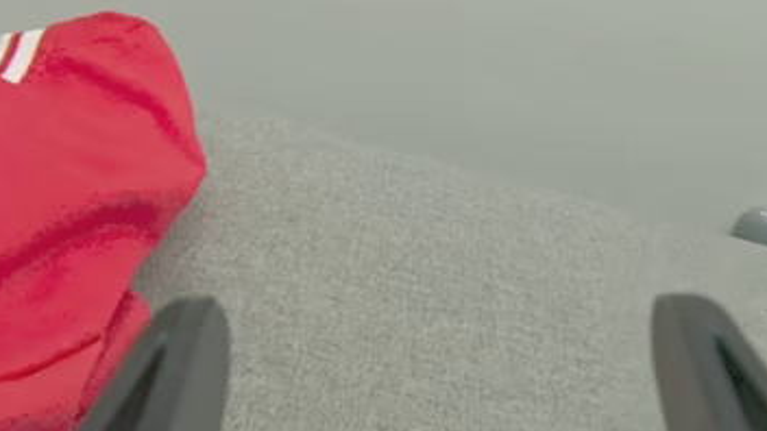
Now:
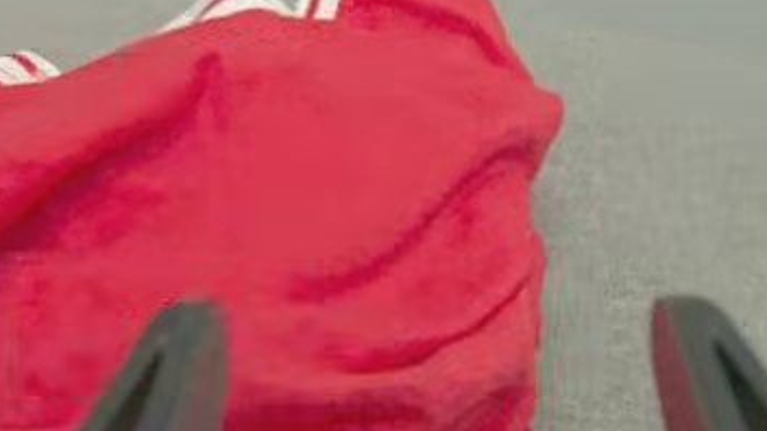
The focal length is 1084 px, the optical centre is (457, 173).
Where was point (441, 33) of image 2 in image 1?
[123, 105]
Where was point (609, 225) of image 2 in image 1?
[249, 306]
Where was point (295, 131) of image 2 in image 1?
out of view
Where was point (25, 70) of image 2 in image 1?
out of view
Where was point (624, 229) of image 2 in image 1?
[263, 312]
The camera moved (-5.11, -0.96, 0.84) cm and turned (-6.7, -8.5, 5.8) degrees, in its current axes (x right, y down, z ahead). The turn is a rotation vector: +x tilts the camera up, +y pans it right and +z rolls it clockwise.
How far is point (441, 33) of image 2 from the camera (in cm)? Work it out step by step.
Same point in image 1: (123, 105)
Lens distortion: small
Corrected for the turn = (123, 105) rotated by (6.7, 8.5, -5.8) degrees = (278, 6)
Disparity in x = 278 - 441 = -163 px
Pixels from centre = 278 - 457 = -179 px
Depth = (focal length * move right - pixels from centre * move ahead) / disparity = (1084 * (-5.11) - (-179) * 0.84) / (-163) = (-5539.24 - (-150.36)) / (-163) = -5388.88 / (-163) = 33.1 cm
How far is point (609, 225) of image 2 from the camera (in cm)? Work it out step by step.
Same point in image 1: (249, 306)
Lens distortion: small
Corrected for the turn = (249, 306) rotated by (6.7, 8.5, -5.8) degrees = (421, 189)
Disparity in x = 421 - 609 = -188 px
Pixels from centre = 421 - 457 = -36 px
Depth = (focal length * move right - pixels from centre * move ahead) / disparity = (1084 * (-5.11) - (-36) * 0.84) / (-188) = (-5539.24 - (-30.24)) / (-188) = -5509 / (-188) = 29.3 cm
